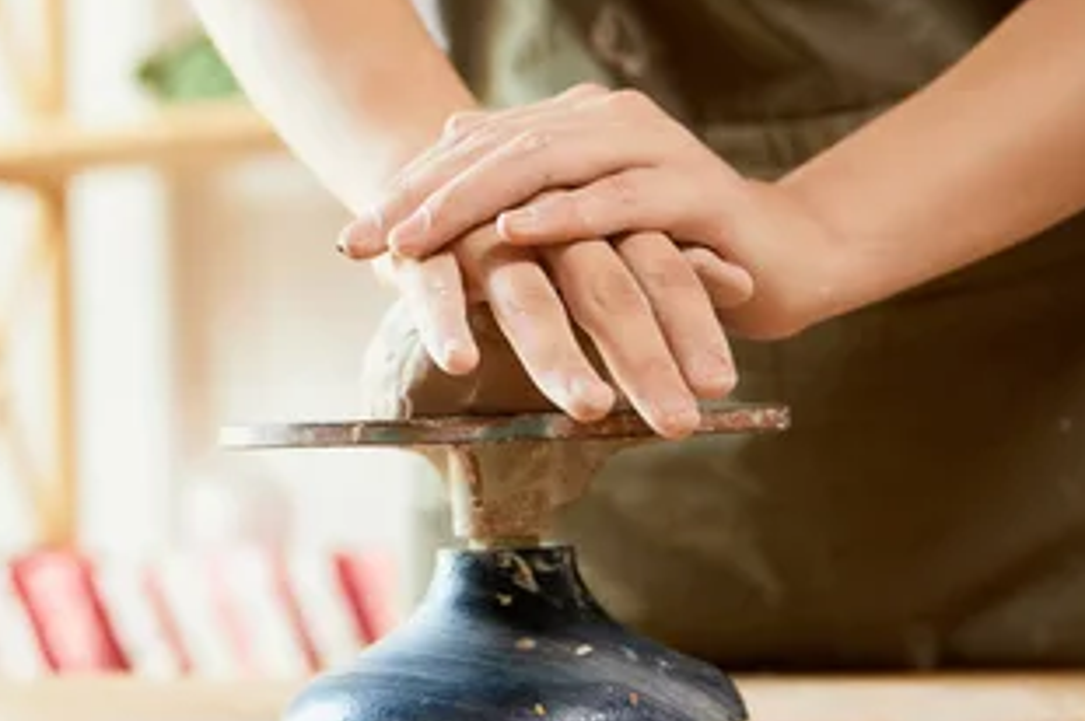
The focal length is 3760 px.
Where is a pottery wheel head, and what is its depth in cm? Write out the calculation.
Location: (502, 460)
Opposite edges: (222, 446), (782, 425)
Size in the image = sqrt((782 - 222)^2 + (446 - 425)^2) = 560 px
True size: about 20.2 cm
Depth = focal length * true size / size in the image = 3760 * 20.2 / 560 = 135.6 cm
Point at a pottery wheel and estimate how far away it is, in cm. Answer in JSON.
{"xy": [509, 624], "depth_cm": 132.3}
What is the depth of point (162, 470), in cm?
323.4
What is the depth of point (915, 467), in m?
1.68
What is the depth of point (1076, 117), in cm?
148.5
